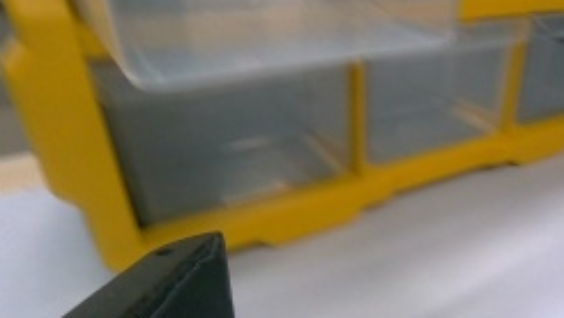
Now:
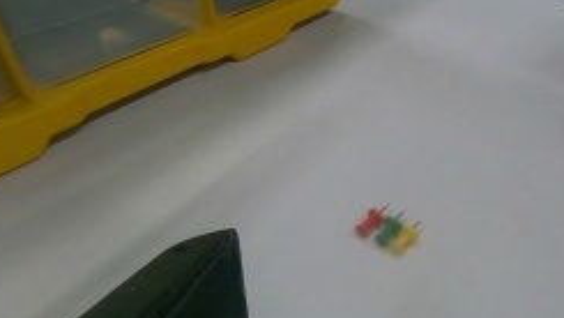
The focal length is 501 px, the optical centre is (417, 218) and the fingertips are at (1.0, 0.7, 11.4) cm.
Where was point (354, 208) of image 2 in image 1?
out of view
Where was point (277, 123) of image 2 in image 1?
[552, 234]
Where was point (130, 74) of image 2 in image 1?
[431, 165]
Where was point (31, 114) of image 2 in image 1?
[356, 186]
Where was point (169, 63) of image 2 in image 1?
[462, 159]
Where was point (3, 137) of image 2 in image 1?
[334, 201]
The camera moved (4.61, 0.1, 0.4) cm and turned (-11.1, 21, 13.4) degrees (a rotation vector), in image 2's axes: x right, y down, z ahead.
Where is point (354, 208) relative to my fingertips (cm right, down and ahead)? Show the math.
In image 1: out of view, so can't triangulate
Depth ≈ 25.0 cm
Right of the camera = (x − centre x) × depth / focal length = (354 − 417) × 25.0 / 501 = -3.1 cm
Down from the camera = (y − centre y) × depth / focal length = (208 − 218) × 25.0 / 501 = -0.5 cm
Offset = (right, down, depth) − fingertips = (-3.1, -0.5, 25.0) − (1.0, 0.7, 11.4) = (-4.1, -1.2, 13.6) cm
If I closed now, would that point be between the fingertips? no
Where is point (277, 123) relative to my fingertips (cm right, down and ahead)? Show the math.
In image 1: (552, 234)
Lens distortion: small
Without the rotation = (552, 234) rotated by (11.1, -21, -13.4) degrees = (355, 127)
Parallax in x = 355 − 277 = 78 px
Pixels from centre = 355 − 417 = -62 px
Depth = (focal length × move right − pixels from centre × move ahead) / parallax = (501 × 4.61 − (-62) × 0.4) / 78 = (2309.61 − (-24.8)) / 78 = 2334.41 / 78 = 29.9 cm
Right of the camera = (x − centre x) × depth / focal length = (277 − 417) × 29.9 / 501 = -8.4 cm
Down from the camera = (y − centre y) × depth / focal length = (123 − 218) × 29.9 / 501 = -5.7 cm
Offset = (right, down, depth) − fingertips = (-8.4, -5.7, 29.9) − (1.0, 0.7, 11.4) = (-9.4, -6.4, 18.5) cm
If I closed now, would that point be between the fingertips? no
